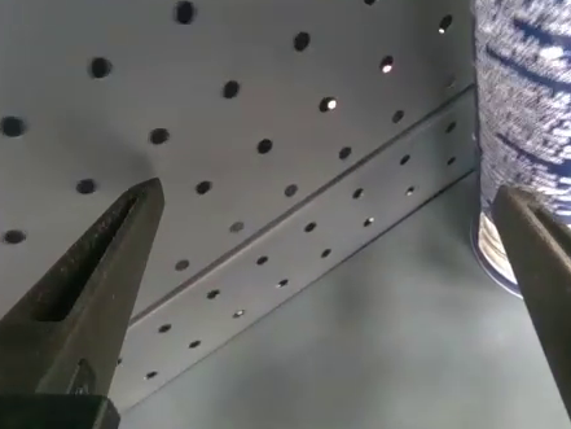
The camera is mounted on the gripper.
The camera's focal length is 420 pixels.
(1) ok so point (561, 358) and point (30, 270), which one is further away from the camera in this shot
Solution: Point (30, 270)
